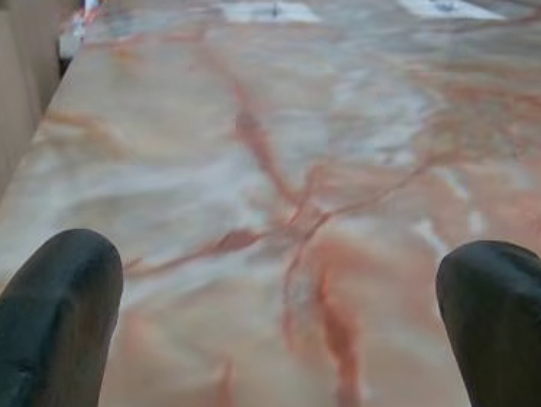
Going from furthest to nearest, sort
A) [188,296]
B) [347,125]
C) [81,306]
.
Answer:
[347,125] → [188,296] → [81,306]

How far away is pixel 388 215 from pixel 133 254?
0.127m

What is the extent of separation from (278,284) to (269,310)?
17 mm

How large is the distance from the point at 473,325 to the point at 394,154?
27.3 cm

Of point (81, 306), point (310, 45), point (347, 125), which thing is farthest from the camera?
point (310, 45)

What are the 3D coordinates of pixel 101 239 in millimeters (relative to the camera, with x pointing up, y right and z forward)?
(-6, -29, 101)

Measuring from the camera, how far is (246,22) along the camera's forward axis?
0.645 meters

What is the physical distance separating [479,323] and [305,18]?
0.622 m

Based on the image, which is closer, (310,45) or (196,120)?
(196,120)

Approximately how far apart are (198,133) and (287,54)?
19.6 cm

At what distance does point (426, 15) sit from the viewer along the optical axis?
2.298 feet

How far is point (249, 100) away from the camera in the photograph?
0.434m

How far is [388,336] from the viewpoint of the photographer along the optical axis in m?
0.221

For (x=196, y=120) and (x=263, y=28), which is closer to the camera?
(x=196, y=120)

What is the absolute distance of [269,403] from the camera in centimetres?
19.1

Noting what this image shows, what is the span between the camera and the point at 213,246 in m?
0.269

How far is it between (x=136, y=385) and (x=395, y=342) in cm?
9.6

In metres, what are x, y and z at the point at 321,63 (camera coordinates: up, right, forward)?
(0.122, 0.044, 0.521)

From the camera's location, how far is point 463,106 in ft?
1.429

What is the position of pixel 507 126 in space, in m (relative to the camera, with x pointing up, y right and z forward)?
(0.051, 0.158, 0.404)

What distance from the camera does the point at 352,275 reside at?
254 mm

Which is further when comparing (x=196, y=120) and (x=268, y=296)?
(x=196, y=120)

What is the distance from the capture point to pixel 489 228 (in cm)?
29.0
